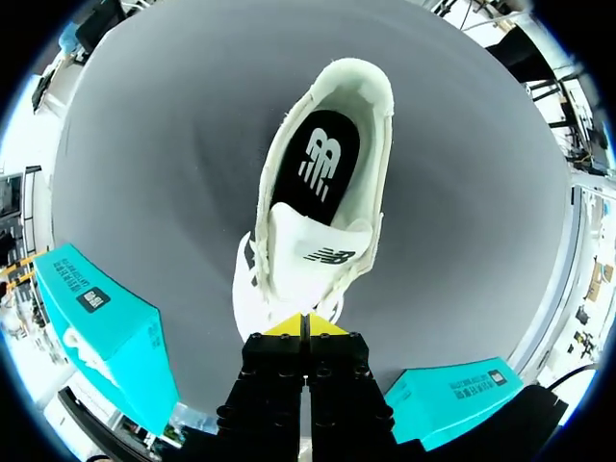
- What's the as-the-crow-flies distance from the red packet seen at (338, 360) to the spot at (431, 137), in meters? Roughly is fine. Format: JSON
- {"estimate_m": null}
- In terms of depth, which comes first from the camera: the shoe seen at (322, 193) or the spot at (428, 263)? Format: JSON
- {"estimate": "shoe seen at (322, 193)"}
